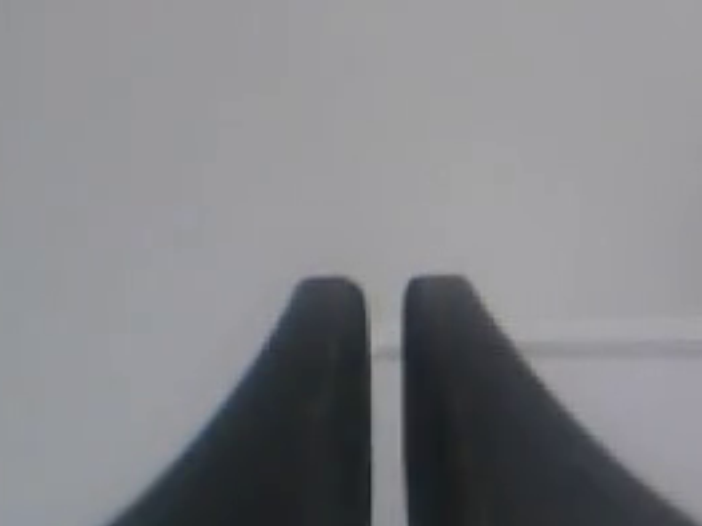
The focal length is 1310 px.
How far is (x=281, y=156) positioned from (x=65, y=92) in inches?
4.38

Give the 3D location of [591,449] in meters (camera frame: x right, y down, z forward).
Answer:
(0.015, 0.011, 0.084)

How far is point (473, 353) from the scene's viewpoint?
0.098 meters

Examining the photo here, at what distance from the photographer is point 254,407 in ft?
0.301

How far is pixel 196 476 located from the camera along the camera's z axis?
0.269 feet

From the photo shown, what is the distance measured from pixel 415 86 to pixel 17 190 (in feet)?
0.734

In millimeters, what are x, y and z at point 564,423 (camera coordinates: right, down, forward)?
(14, 10, 88)

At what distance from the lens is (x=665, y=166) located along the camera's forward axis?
31.33 inches

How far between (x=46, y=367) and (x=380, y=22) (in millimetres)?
234

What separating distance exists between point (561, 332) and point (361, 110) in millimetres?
145

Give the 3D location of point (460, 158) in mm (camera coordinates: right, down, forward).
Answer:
(56, -52, 667)

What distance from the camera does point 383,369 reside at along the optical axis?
0.325ft

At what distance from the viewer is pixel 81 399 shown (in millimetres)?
516

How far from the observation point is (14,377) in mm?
497

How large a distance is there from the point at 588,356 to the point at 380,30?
0.646 ft

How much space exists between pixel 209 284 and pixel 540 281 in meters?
0.220

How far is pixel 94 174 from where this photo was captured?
0.518 metres

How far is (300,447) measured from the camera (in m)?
0.085
